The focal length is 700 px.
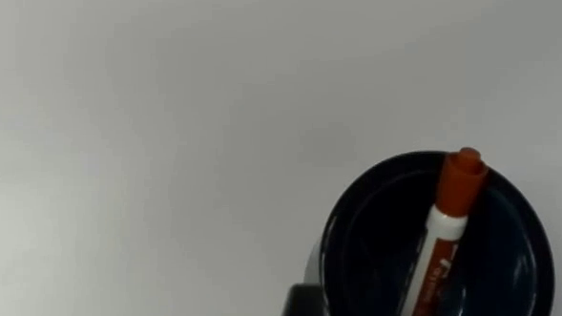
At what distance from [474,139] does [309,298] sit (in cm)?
27.9

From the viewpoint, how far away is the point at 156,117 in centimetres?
38.5

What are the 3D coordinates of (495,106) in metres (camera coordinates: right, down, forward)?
(0.127, -0.031, 0.407)

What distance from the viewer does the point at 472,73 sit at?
0.412 meters

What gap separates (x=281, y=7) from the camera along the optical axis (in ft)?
1.347

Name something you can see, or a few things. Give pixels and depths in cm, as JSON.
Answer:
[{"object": "dark teal cup", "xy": [545, 282], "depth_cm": 29.4}, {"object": "sharpie", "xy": [436, 263], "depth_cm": 30.8}]

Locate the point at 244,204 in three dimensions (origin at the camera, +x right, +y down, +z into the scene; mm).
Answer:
(-19, 25, 375)

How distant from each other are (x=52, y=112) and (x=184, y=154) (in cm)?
6.8

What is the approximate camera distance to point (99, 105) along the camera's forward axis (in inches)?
15.11

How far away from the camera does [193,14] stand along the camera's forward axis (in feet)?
1.325

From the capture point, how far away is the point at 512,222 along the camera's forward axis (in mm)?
296

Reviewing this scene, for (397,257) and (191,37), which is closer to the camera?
(397,257)

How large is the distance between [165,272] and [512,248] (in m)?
0.173

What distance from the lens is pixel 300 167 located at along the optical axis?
1.261ft

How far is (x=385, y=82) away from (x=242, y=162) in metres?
0.095

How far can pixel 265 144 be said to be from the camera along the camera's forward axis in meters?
0.386

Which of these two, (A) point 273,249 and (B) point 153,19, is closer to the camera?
(A) point 273,249
